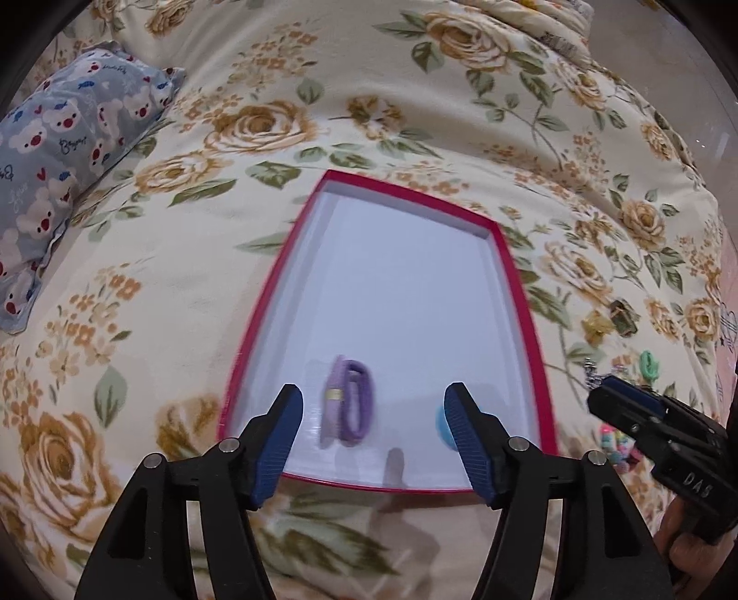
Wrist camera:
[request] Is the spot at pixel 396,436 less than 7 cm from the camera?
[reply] No
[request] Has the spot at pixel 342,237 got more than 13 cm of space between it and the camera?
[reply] Yes
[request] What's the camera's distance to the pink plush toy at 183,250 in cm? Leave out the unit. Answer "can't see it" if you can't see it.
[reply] can't see it
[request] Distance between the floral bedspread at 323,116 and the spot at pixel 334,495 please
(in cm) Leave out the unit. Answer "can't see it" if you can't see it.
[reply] 49.7
